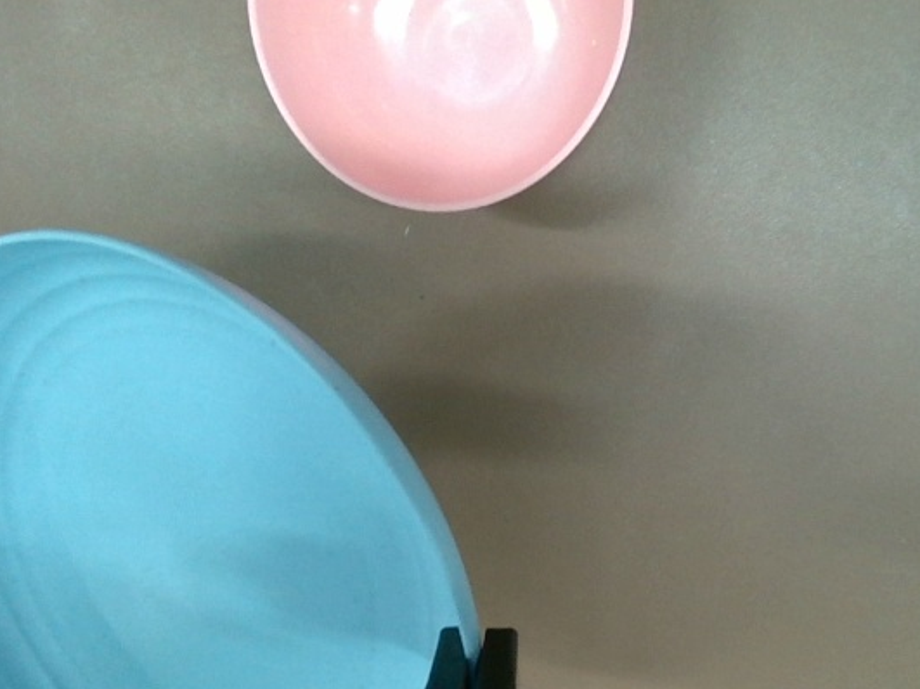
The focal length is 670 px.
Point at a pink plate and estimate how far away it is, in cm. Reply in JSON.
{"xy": [437, 103], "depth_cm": 27.9}
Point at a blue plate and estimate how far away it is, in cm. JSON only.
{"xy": [213, 556], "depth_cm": 19.5}
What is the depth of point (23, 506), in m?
0.20
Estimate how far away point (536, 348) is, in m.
0.31
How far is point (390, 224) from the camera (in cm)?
30.8
